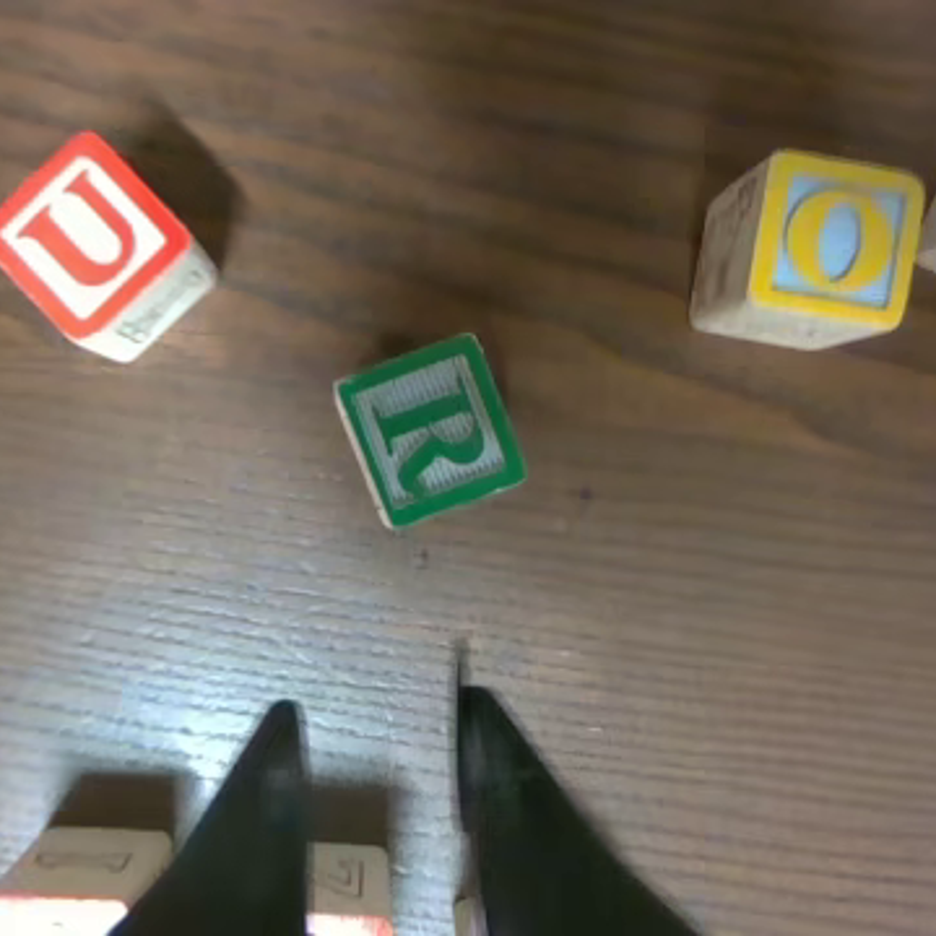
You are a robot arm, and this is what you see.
Can you estimate how wide the green-marked cube at pixel (419, 406) actually is (mm)? Roughly is fine.
28 mm
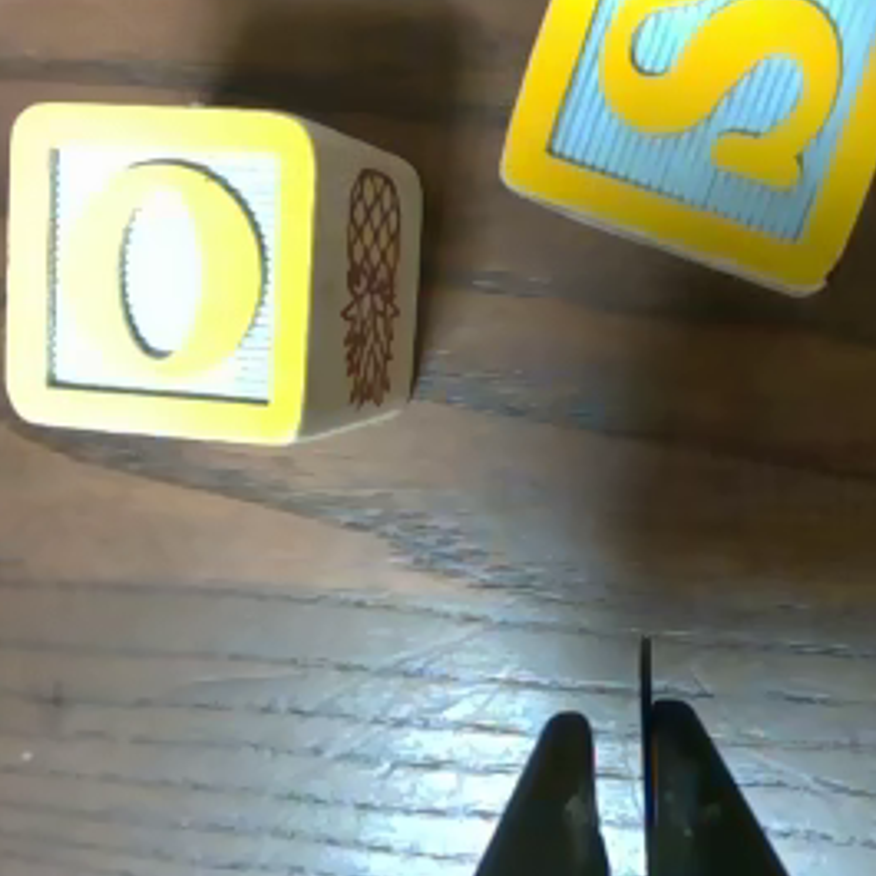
Can you estimate how wide the block at pixel (213, 223) actually is (mm)? Roughly is fine.
39 mm
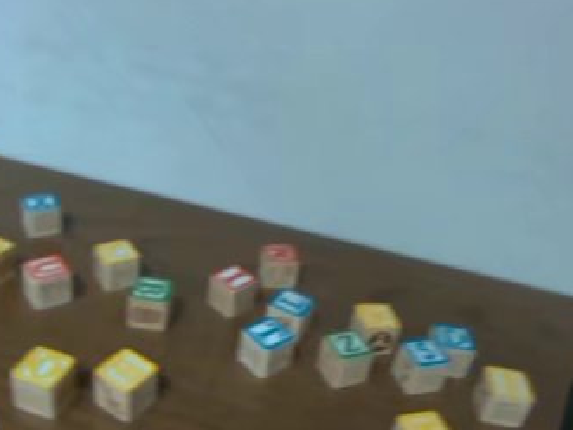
Can you estimate how wide the cube at pixel (127, 375) actually is (mm)? Roughly is fine.
45 mm
